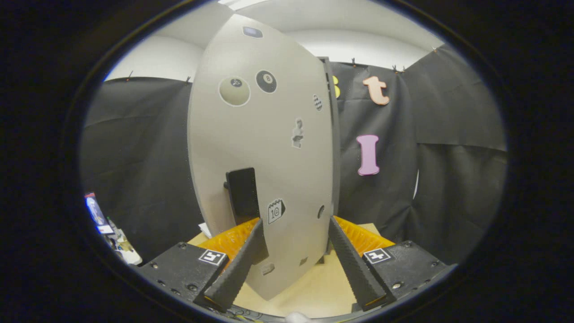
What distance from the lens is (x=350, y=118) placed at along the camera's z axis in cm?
87.1

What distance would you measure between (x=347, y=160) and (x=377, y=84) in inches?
28.02

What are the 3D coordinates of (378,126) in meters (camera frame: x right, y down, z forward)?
(0.591, -0.282, 0.816)

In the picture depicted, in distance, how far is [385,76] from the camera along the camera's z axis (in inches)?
28.06

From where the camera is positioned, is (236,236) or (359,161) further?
(359,161)

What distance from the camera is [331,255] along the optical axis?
55.8 centimetres

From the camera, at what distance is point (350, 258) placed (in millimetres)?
77

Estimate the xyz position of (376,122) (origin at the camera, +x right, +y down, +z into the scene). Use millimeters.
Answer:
(573, -314, 818)

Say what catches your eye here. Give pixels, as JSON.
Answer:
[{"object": "small calendar", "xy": [276, 211]}, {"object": "eight-ball", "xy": [266, 81]}, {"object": "cabinet", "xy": [331, 134]}, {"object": "pale disc", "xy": [234, 92]}, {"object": "dark handle", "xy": [242, 195]}]

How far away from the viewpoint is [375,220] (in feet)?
2.930

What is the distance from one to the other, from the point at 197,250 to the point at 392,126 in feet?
3.634

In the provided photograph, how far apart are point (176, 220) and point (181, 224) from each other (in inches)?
2.71

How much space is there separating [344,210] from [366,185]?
260 mm

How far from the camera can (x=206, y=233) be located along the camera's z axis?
589mm

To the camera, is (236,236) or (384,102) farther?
(384,102)

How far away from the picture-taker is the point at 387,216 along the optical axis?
85.7cm

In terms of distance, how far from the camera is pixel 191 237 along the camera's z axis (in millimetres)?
819
